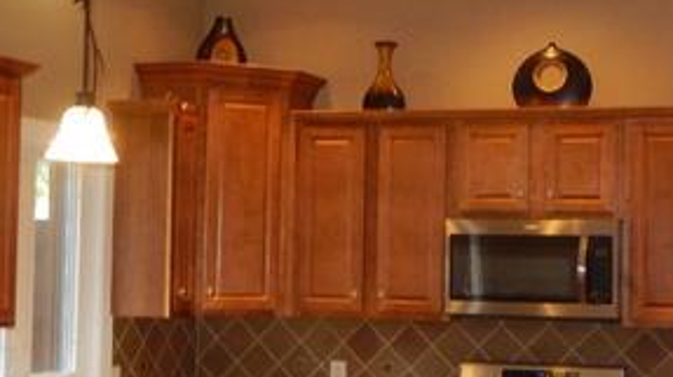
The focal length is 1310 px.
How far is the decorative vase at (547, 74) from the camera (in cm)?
580.0
